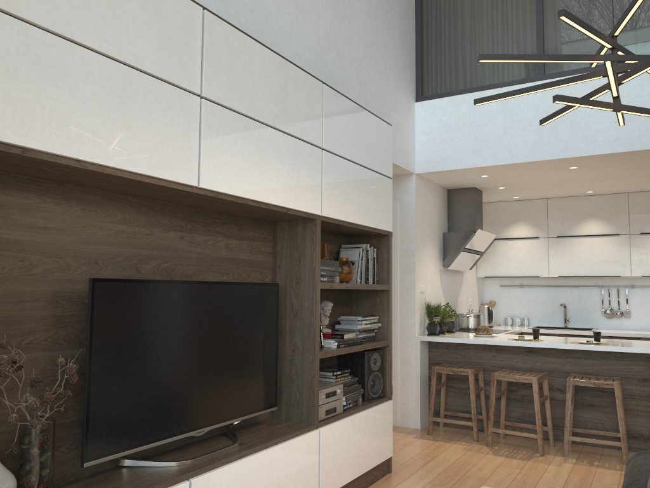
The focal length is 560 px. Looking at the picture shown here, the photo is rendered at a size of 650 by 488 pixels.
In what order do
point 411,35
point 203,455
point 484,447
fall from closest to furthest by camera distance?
1. point 203,455
2. point 484,447
3. point 411,35

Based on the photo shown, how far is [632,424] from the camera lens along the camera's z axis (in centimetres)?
454

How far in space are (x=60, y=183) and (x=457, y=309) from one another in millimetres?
5052

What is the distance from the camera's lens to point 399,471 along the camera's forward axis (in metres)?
3.97

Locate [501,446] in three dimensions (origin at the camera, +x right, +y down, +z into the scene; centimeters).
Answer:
(146, 167, 465)

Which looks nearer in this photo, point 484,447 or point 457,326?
point 484,447

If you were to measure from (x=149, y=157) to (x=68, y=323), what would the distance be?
2.35 feet

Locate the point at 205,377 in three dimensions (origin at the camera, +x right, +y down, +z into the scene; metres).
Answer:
(-0.56, 0.62, 2.63)

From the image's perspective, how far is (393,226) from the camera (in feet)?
18.0

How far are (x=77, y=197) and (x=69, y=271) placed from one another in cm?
29

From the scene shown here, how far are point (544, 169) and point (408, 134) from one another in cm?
130

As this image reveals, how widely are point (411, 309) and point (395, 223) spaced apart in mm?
846

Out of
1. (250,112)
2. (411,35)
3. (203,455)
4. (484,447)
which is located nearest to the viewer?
(203,455)

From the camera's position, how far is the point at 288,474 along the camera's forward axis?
284 centimetres

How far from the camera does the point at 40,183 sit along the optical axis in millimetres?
2103

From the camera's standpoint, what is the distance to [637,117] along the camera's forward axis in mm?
4487

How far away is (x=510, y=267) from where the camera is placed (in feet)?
22.7

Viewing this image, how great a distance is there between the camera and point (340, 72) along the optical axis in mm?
4195

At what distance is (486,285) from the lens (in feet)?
24.2

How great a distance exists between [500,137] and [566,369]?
2095mm

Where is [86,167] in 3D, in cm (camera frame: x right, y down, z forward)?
(-81, -26, 191)

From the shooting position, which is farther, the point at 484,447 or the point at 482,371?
the point at 482,371

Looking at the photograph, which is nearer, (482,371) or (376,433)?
(376,433)
